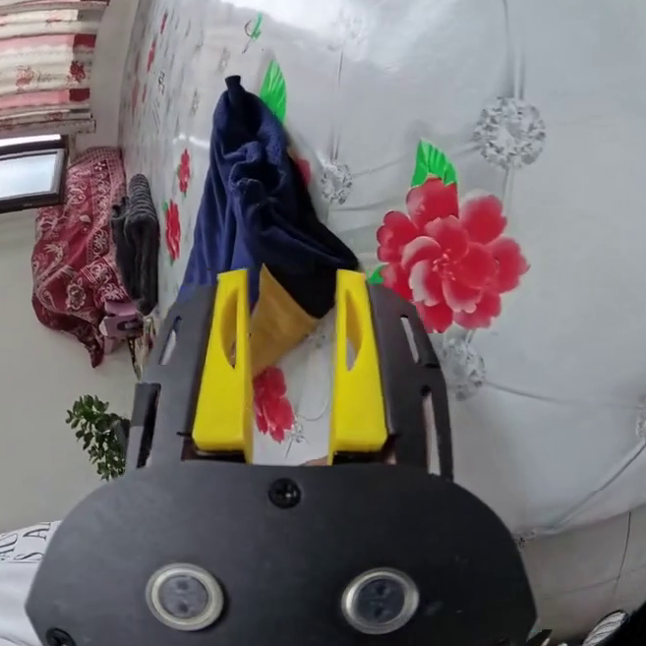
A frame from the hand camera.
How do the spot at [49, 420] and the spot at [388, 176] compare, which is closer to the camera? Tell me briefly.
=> the spot at [388, 176]
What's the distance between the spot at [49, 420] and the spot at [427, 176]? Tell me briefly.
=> Estimated: 2.312 m.
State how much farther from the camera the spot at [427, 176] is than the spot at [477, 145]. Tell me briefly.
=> Roughly 0.029 m farther from the camera.
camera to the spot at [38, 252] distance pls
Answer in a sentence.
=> The camera is 1.162 m from the spot at [38, 252].
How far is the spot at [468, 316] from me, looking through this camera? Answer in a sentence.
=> The depth is 0.161 m.
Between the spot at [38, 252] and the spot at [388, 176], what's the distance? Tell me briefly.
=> ~2.196 m
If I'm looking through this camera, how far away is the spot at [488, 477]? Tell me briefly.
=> 0.162 m from the camera.
